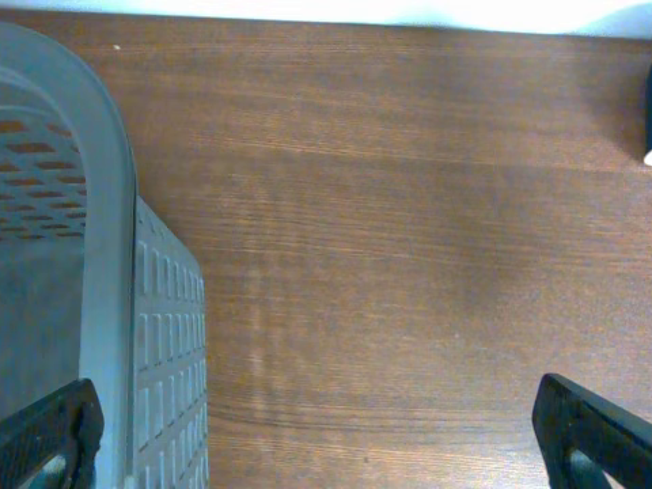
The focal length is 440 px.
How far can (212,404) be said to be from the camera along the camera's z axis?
1.357 feet

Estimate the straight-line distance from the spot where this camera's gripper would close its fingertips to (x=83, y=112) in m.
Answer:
0.144

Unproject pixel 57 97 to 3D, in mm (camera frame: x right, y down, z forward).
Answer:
(-104, -57, 169)

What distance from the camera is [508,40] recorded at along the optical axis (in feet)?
1.551

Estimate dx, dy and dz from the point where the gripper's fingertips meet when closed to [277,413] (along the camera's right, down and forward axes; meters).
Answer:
(-0.043, 0.125, 0.317)

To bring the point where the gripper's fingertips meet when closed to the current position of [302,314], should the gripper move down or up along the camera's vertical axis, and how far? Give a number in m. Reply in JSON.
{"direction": "down", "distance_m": 0.034}

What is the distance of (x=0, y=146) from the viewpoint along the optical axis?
247mm

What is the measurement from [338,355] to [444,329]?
0.343 feet

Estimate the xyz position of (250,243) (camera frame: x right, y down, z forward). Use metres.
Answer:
(-0.075, -0.001, 0.439)

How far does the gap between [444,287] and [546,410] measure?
34.6cm

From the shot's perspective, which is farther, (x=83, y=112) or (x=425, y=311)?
(x=425, y=311)

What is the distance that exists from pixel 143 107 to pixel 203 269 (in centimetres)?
18.6

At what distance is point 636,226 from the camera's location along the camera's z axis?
0.439 metres

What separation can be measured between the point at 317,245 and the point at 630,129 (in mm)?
346

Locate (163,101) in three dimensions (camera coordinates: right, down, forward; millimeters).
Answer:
(-172, -152, 465)

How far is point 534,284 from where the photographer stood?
0.431 meters

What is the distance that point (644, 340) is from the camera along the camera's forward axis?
42.1 centimetres

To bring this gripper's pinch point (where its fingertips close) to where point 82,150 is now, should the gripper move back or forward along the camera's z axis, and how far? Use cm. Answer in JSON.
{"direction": "forward", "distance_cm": 7.0}

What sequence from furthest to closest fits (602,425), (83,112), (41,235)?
1. (41,235)
2. (83,112)
3. (602,425)

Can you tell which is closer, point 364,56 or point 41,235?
point 41,235

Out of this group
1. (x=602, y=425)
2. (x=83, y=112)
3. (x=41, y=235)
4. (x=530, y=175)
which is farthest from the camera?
(x=530, y=175)

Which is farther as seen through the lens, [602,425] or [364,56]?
[364,56]

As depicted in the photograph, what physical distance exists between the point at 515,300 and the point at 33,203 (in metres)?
0.429

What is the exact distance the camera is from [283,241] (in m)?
0.439

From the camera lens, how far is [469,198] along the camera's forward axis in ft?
1.460

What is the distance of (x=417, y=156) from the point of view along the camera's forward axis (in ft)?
1.485

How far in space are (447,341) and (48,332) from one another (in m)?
0.384
